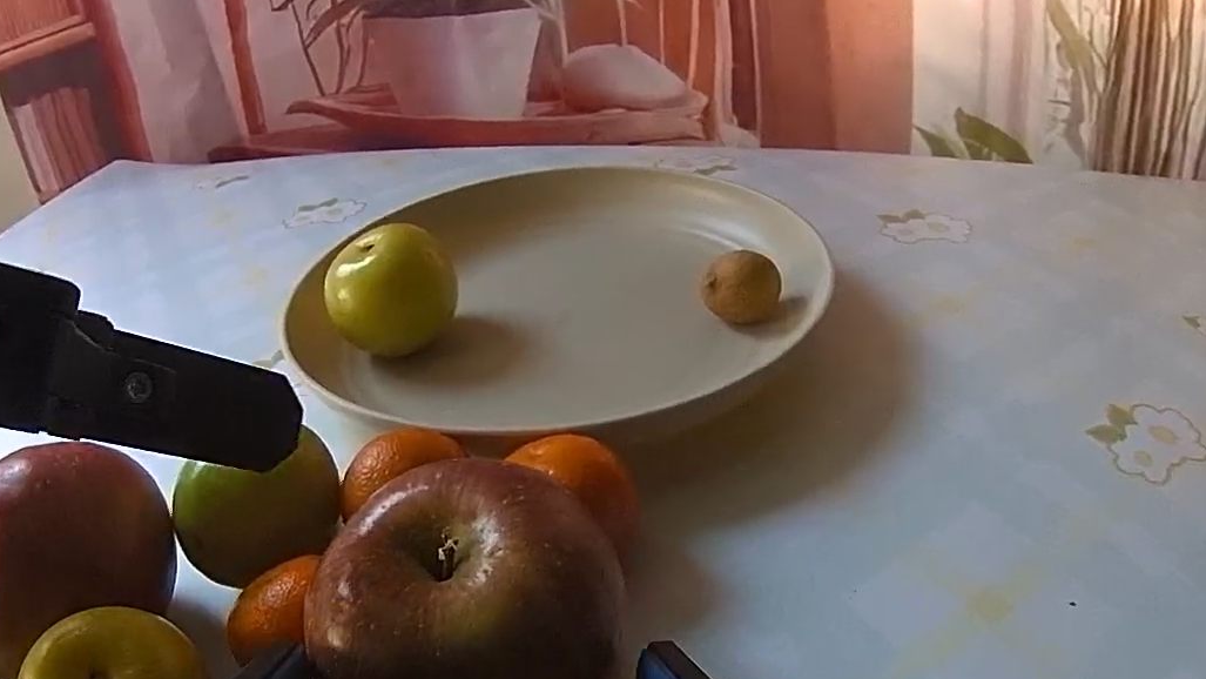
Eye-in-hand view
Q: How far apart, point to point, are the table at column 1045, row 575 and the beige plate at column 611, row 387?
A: The table at column 1045, row 575 and the beige plate at column 611, row 387 are 14.6 cm apart.
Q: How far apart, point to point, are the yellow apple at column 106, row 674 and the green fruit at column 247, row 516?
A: The yellow apple at column 106, row 674 and the green fruit at column 247, row 516 are 5.9 cm apart.
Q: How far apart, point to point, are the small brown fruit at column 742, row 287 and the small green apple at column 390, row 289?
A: The small brown fruit at column 742, row 287 and the small green apple at column 390, row 289 are 11.9 cm apart.
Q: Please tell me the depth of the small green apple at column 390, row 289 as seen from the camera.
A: From the lens, the small green apple at column 390, row 289 is about 29.2 cm away.
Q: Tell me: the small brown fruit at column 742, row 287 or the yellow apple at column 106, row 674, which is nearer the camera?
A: Between the small brown fruit at column 742, row 287 and the yellow apple at column 106, row 674, the one closer to the camera is the yellow apple.
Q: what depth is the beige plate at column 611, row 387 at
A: In this image, the depth of the beige plate at column 611, row 387 is roughly 28.0 cm.
